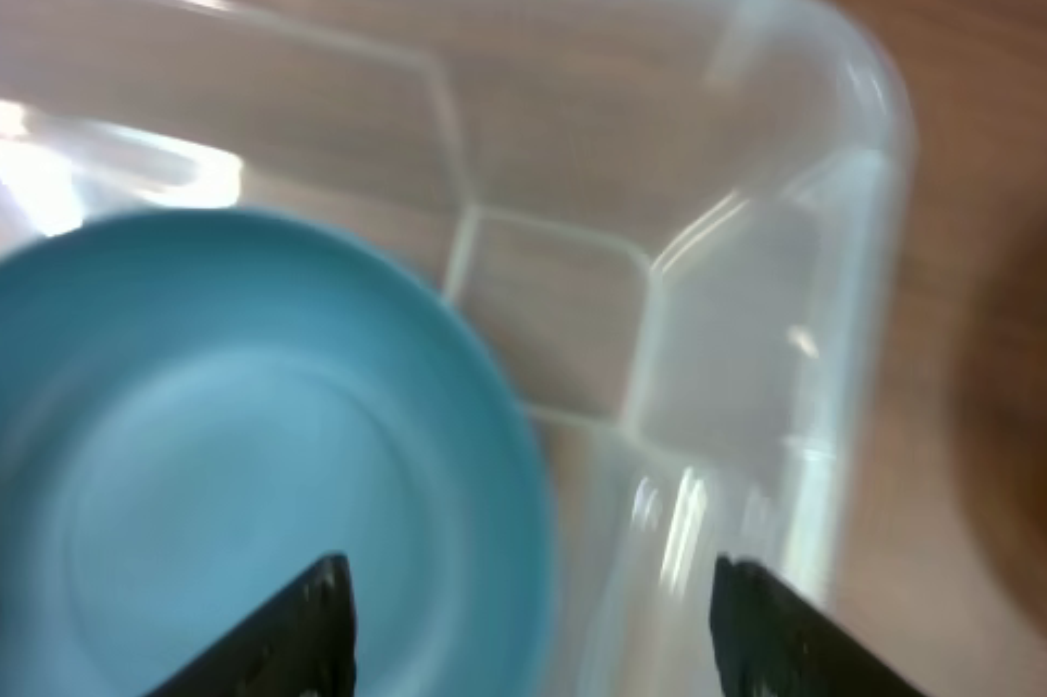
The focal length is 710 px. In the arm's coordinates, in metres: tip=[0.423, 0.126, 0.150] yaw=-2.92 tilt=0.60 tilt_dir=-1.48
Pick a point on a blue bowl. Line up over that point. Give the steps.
Blue bowl: at (194, 404)
Going straight down, the gripper lands at: (520, 515)
Error right in the picture ≈ -0.106 m
Error up in the picture ≈ 0.031 m
Picture right, in the arm's axes = (cos(yaw), sin(yaw)) = (cos(-2.92), sin(-2.92)) = (-0.976, -0.220)
Picture up, in the arm's axes = (-sin(yaw), cos(yaw)) = (0.220, -0.976)
Move = error right × picture right + error up × picture up = -0.106 × (-0.976, -0.220) + 0.031 × (0.220, -0.976) = (0.110, -0.007) m
Goal = tip + move = (0.423, 0.126) + (0.110, -0.007) = (0.533, 0.119) m
Length of the move = √(0.110² + (-0.007)²) = 0.110 m
Lined up already (within 0.02 m)? 0.110 ≥ 0.02, so no
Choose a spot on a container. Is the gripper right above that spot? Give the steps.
Container: at (594, 122)
Going straight down, the gripper lands at: (520, 515)
Error right in the picture ≈ 0.028 m
Error up in the picture ≈ 0.142 m
Picture right, in the arm's axes = (cos(yaw), sin(yaw)) = (cos(-2.92), sin(-2.92)) = (-0.976, -0.220)
Picture up, in the arm's axes = (-sin(yaw), cos(yaw)) = (0.220, -0.976)
Move = error right × picture right + error up × picture up = 0.028 × (-0.976, -0.220) + 0.142 × (0.220, -0.976) = (0.004, -0.145) m
Goal = tip + move = (0.423, 0.126) + (0.004, -0.145) = (0.427, -0.019) m
Length of the move = √(0.004² + (-0.145)²) = 0.145 m
Lined up (within 0.02 m)? 0.145 ≥ 0.02, so no
